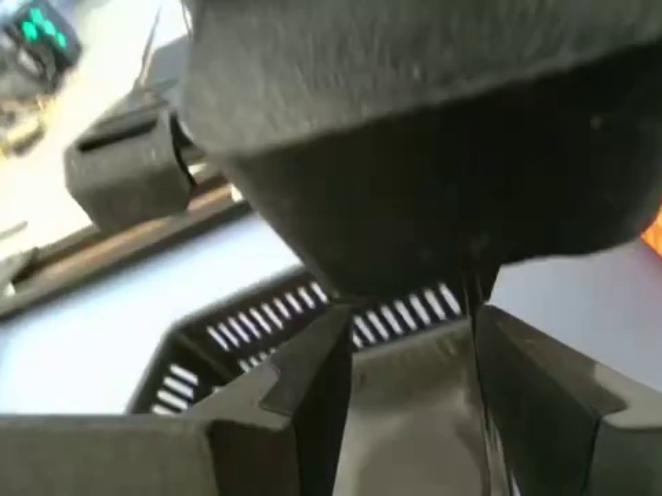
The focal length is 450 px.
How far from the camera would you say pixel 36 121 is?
132.04 inches

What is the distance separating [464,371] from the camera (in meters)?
0.222

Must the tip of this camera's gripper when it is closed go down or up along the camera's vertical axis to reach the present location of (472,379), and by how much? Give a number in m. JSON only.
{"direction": "down", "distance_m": 0.046}

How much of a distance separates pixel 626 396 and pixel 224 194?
37.2 centimetres

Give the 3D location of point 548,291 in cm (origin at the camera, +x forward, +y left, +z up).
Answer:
(23.2, -11.8, -2.4)

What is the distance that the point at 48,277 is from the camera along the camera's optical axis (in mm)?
448

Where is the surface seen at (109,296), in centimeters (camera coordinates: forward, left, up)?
(40.8, 19.2, -4.3)

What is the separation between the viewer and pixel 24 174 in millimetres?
2996

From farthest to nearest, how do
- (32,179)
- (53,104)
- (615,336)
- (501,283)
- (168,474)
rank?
1. (53,104)
2. (32,179)
3. (501,283)
4. (615,336)
5. (168,474)

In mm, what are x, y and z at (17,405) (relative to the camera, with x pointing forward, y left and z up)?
(380, 251, -127)

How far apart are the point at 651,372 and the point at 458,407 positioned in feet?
0.294

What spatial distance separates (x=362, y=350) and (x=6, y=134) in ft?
13.209

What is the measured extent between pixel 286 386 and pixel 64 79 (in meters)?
4.393

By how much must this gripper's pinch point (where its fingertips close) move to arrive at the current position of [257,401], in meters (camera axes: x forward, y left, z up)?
(-0.044, 0.031, -0.001)

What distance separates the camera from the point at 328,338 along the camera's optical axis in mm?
86

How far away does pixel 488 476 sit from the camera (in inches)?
7.62

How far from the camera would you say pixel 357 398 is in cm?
24.3

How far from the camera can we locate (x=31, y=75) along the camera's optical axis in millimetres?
3561

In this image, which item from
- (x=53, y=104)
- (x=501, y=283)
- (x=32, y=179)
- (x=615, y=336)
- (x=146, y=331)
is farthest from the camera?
(x=53, y=104)

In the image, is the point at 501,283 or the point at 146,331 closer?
the point at 501,283

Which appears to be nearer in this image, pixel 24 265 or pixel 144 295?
pixel 144 295

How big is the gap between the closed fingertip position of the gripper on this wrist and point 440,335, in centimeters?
13.7

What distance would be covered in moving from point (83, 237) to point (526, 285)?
41.6cm

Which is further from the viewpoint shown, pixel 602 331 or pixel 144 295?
pixel 144 295

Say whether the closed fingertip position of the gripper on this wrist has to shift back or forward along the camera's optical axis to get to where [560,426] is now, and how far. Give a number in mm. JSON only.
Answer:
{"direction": "back", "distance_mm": 45}

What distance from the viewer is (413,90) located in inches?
1.78

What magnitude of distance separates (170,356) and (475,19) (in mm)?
211
